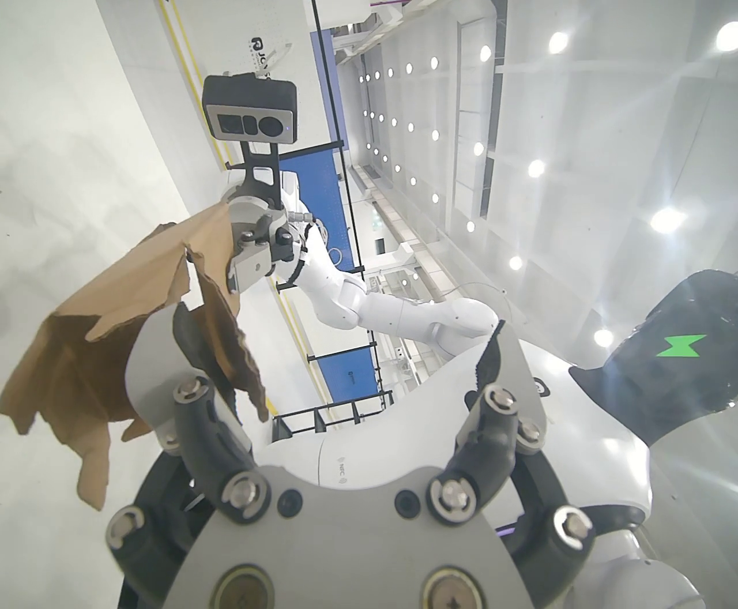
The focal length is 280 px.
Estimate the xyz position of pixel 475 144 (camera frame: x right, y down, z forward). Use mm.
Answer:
(2310, -3110, 5062)

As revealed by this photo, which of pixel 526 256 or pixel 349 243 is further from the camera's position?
pixel 526 256

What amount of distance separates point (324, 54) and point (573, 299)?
456.3cm

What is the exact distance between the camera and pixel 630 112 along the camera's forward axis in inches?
111.89

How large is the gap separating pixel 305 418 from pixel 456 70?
21.164ft

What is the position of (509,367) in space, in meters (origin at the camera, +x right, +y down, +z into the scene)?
(0.055, 0.020, 0.095)

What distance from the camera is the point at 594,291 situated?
12.459 feet

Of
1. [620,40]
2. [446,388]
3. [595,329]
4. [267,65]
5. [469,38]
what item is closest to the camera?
[446,388]

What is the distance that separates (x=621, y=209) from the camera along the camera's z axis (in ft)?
10.636

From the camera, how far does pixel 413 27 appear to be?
5.503 metres

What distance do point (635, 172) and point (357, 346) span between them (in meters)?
4.196

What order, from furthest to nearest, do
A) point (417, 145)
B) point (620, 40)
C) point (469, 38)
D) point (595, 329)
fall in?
point (417, 145) → point (469, 38) → point (595, 329) → point (620, 40)

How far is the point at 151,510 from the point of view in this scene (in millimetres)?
63

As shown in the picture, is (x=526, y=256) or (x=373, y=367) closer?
(x=373, y=367)

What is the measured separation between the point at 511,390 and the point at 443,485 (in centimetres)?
4.5

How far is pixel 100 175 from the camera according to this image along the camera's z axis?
0.354 meters

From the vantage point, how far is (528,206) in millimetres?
4453

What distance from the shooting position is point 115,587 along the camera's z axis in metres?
0.245

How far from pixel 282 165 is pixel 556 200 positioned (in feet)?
13.028

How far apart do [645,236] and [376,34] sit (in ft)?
20.082

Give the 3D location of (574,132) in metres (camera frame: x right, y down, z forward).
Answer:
(2.983, -2.383, 3.477)

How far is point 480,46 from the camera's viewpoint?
4332mm

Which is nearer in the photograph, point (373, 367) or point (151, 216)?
point (151, 216)
